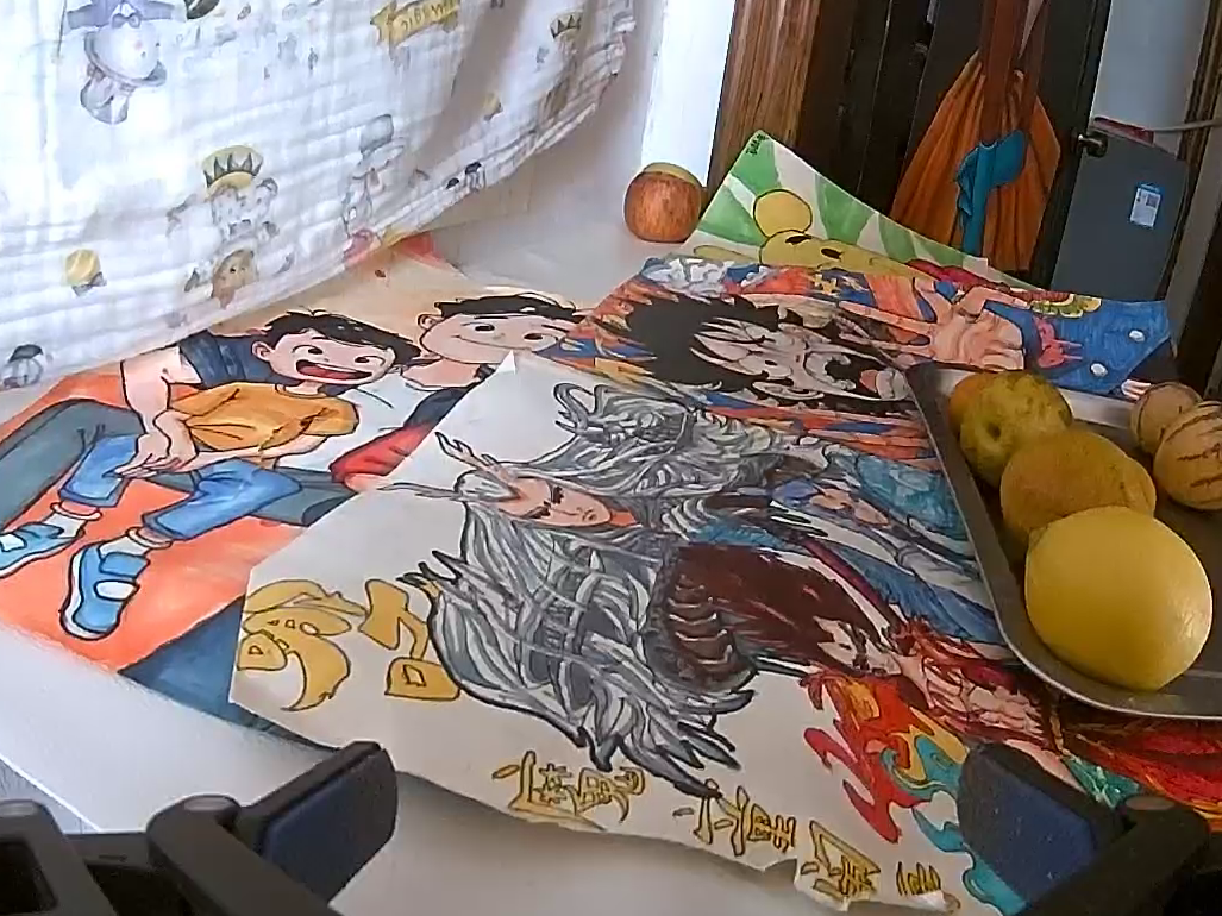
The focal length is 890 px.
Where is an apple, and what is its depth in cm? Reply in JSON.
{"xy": [662, 202], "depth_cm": 67.1}
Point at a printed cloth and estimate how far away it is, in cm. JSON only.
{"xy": [76, 10], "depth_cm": 19.9}
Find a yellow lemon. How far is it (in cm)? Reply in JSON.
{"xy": [1117, 595], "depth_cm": 22.7}
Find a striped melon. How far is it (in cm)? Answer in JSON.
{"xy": [1203, 456], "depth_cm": 35.9}
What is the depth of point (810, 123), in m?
0.770
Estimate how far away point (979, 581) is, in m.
0.297
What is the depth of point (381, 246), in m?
0.426
